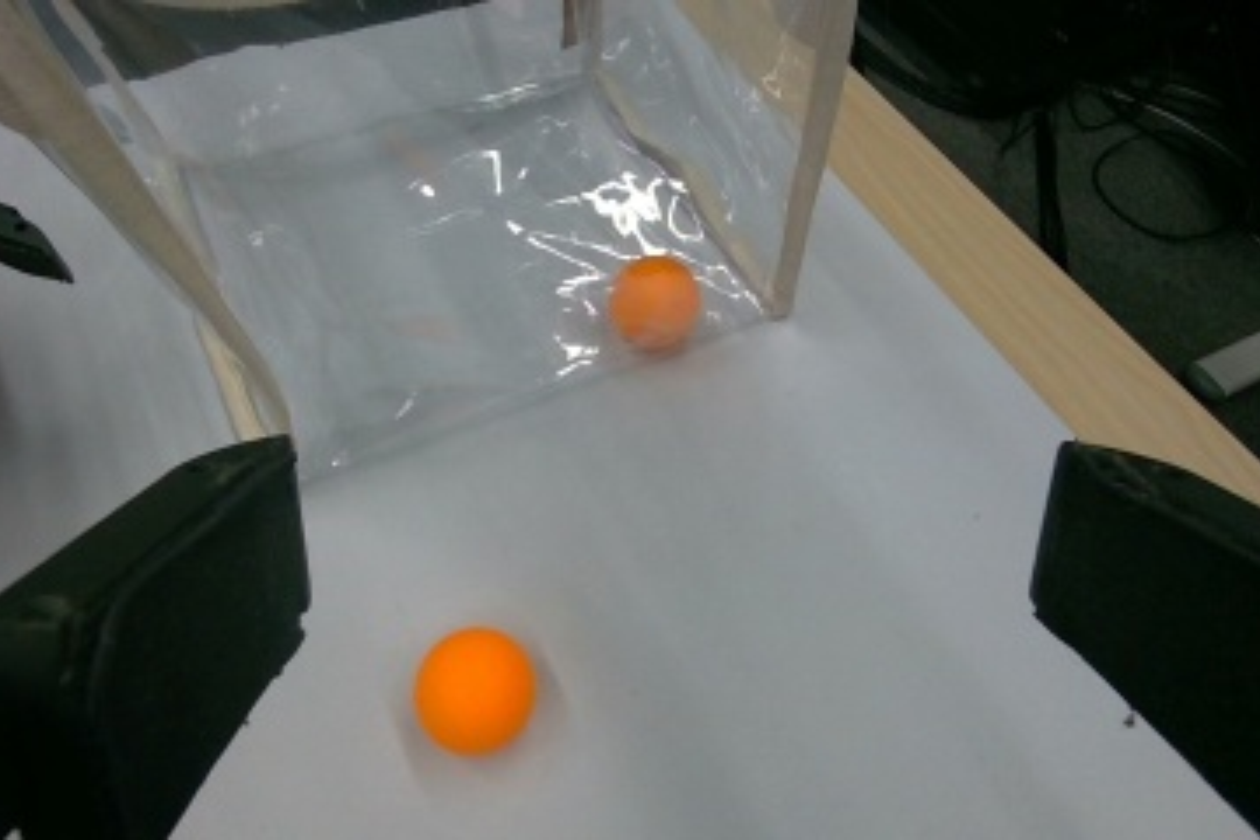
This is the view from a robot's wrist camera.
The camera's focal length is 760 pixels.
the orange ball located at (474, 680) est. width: 3.8 centimetres
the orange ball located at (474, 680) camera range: 23.6 centimetres
